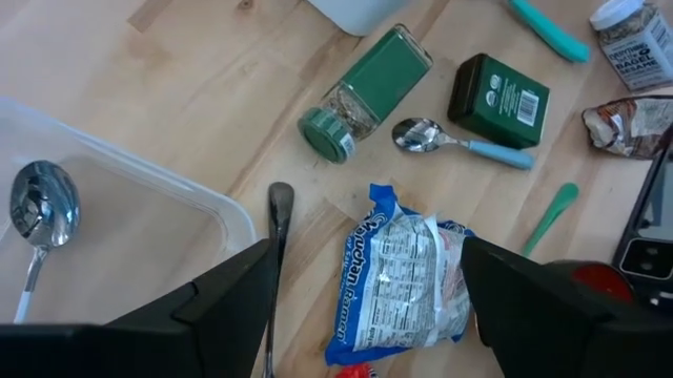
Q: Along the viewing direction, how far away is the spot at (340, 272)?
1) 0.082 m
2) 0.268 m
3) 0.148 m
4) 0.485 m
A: 2
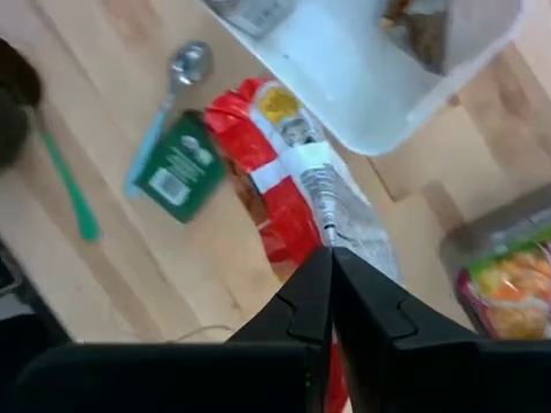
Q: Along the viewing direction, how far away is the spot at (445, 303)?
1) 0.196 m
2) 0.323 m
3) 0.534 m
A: 2
